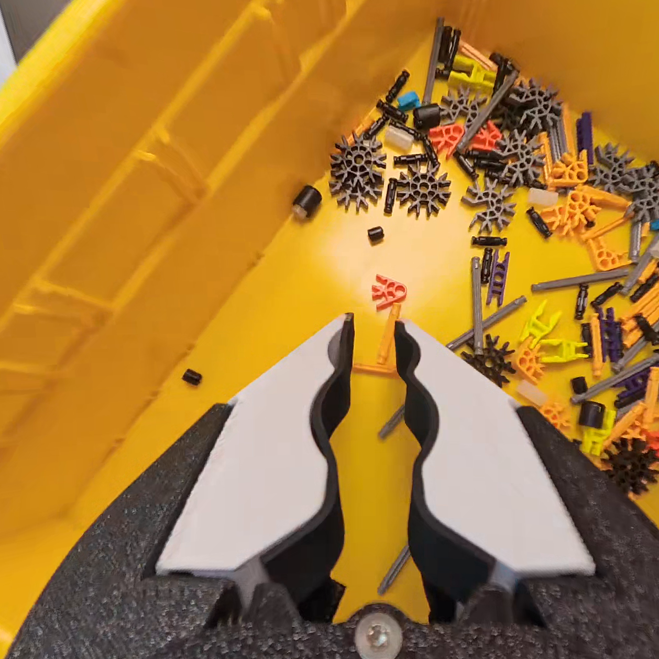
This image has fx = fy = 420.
From this vantage point, how far off is the spot at pixel 396,399?
16.8 cm.
For the spot at pixel 341,184 and the spot at pixel 34,348, which is farther from the camera?
The spot at pixel 341,184.
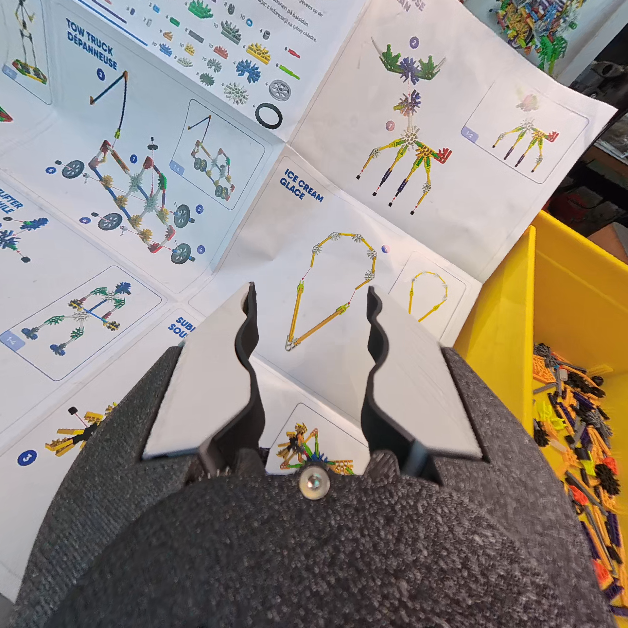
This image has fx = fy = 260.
From this vantage point, how far off is the spot at pixel 179,15?
17.8 cm.
For the spot at pixel 601,215 and the spot at pixel 80,131, which is farther from the camera?
The spot at pixel 601,215.
